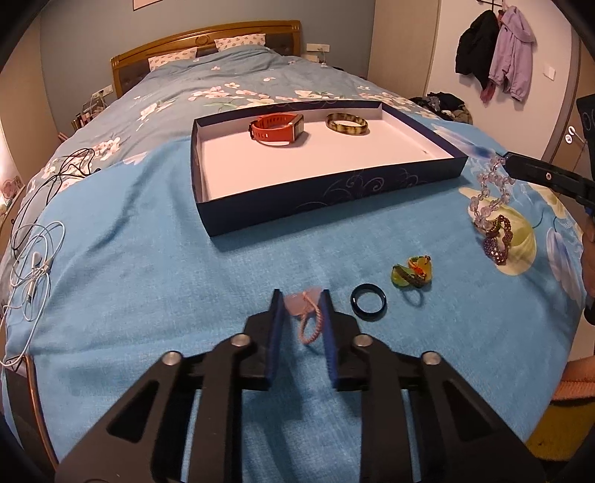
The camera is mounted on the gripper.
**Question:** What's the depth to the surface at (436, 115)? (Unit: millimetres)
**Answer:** Depth: 700 mm.

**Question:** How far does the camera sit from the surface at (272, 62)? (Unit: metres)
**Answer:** Estimated at 1.323 m.

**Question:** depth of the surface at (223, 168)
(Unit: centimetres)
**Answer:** It's about 21.8 cm away.

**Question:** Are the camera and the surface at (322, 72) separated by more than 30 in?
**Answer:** Yep.

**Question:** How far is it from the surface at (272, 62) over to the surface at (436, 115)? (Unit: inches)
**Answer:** My estimate is 50.1 in.

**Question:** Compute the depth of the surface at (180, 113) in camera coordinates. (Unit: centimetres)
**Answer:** It's about 45.1 cm away.

